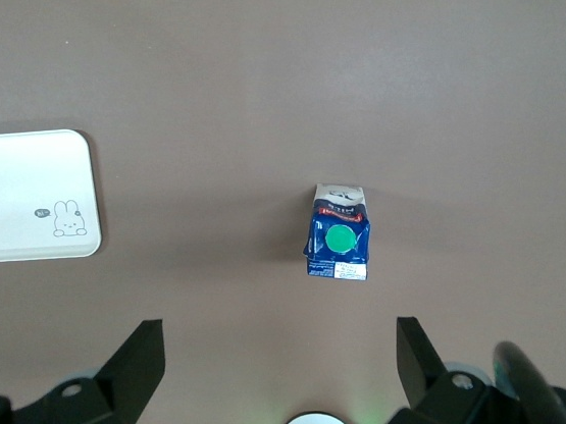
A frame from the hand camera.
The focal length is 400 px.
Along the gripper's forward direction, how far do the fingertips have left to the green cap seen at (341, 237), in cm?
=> ~29.0 cm.
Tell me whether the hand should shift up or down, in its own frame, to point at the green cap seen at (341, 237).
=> Down.
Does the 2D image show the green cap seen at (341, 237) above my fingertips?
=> Yes.
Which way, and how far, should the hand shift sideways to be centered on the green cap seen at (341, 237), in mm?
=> 54 mm right.
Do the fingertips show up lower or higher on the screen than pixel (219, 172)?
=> Lower.
